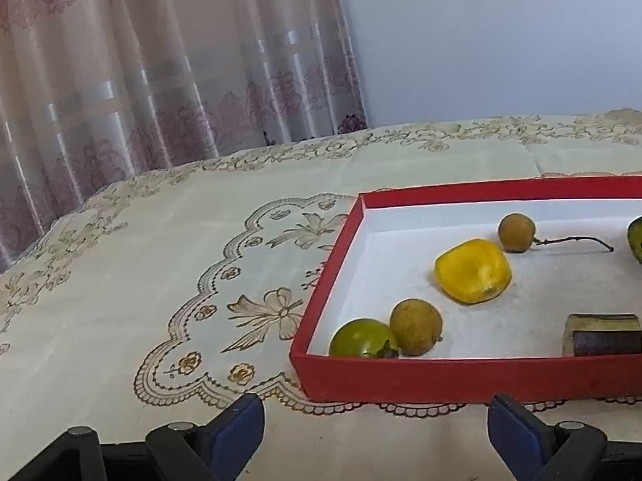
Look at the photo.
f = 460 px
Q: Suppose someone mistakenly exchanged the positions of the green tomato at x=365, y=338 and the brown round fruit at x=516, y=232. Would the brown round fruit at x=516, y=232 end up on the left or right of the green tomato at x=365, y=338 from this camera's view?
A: left
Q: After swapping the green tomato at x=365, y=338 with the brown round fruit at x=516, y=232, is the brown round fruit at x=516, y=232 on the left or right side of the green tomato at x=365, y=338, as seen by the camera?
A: left
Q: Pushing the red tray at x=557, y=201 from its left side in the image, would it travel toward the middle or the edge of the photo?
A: the edge
